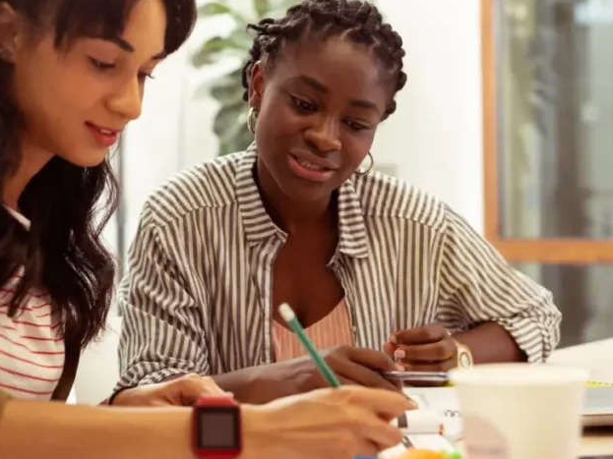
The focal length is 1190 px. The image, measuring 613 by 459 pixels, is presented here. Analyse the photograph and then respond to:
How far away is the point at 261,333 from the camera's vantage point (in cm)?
183

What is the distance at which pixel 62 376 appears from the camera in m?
1.47

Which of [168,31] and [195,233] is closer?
[168,31]

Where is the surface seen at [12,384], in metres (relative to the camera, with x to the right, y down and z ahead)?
(-0.34, 0.18, 1.38)

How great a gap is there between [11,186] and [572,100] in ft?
10.2

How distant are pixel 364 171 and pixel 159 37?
2.43ft

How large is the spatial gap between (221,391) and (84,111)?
37 cm

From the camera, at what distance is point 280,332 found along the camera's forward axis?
185 centimetres

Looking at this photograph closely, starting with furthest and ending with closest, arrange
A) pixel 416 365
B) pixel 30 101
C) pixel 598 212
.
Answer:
pixel 598 212, pixel 416 365, pixel 30 101

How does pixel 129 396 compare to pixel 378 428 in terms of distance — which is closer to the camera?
pixel 378 428

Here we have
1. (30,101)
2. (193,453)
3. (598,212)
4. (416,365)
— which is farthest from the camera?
(598,212)

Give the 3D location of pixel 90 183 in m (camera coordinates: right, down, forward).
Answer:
(-0.28, -0.06, 1.54)

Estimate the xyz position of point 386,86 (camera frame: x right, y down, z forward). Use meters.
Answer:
(0.13, -0.23, 1.88)

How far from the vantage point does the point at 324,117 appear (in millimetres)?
1807

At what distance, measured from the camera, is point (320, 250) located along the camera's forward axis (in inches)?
75.5

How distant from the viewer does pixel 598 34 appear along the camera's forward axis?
4160mm

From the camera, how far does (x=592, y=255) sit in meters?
4.19

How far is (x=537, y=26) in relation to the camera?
4.25 metres

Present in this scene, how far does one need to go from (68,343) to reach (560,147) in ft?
10.1

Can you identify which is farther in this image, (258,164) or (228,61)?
(228,61)

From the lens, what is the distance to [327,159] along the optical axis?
180 cm

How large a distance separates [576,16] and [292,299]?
2660 mm

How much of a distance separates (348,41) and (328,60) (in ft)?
0.17
